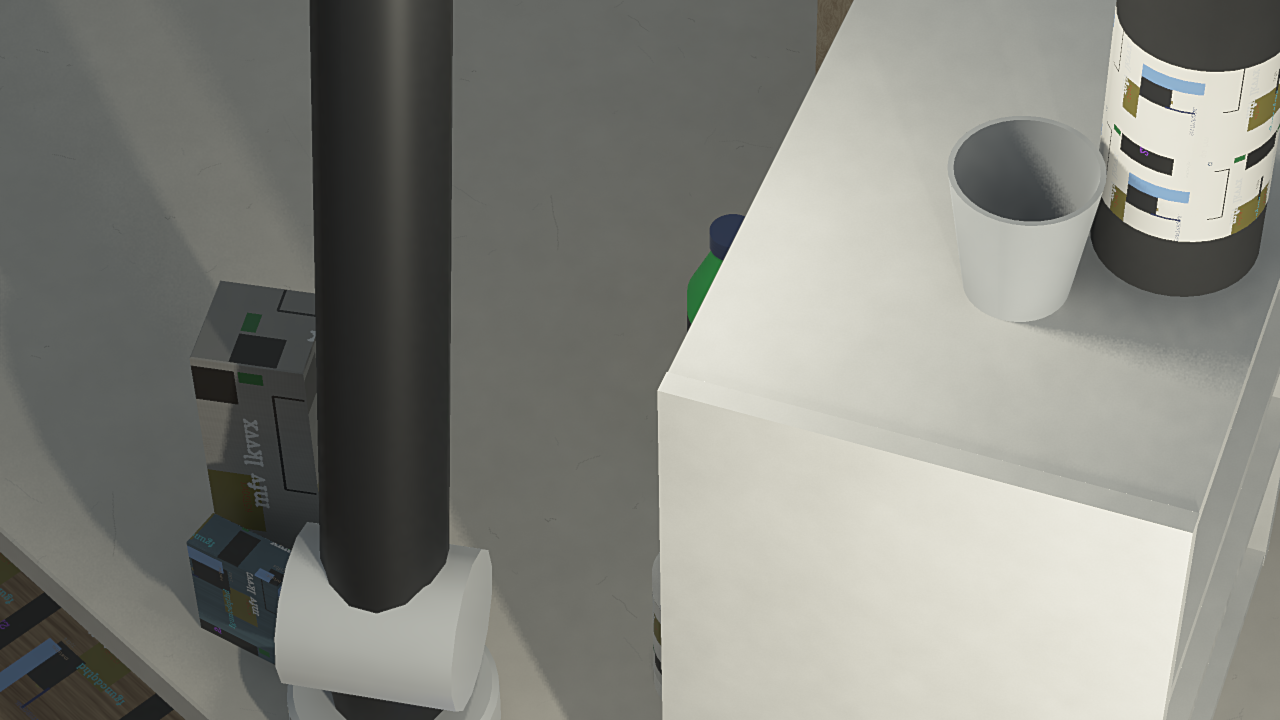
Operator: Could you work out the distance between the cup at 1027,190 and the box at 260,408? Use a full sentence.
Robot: A string stretched from the cup at 1027,190 to the box at 260,408 would measure 0.55 meters.
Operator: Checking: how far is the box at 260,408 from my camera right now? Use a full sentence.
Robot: From the viewpoint of this photo, the box at 260,408 is 2.08 meters away.
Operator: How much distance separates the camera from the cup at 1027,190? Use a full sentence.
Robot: Looking through the camera, the cup at 1027,190 is about 1.76 meters away.
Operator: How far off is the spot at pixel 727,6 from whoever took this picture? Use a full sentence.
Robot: The distance from the camera to the spot at pixel 727,6 is 2.58 meters.
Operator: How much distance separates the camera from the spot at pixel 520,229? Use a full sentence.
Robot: In this image, the depth of the spot at pixel 520,229 is roughly 2.43 meters.
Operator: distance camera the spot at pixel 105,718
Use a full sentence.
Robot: The distance between the lens and the spot at pixel 105,718 is 3.30 meters.
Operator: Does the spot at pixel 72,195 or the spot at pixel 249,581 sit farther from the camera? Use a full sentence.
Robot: When the spot at pixel 72,195 and the spot at pixel 249,581 are compared by camera distance, the farther is the spot at pixel 72,195.
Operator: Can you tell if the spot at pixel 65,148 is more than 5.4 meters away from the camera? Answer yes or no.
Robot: No
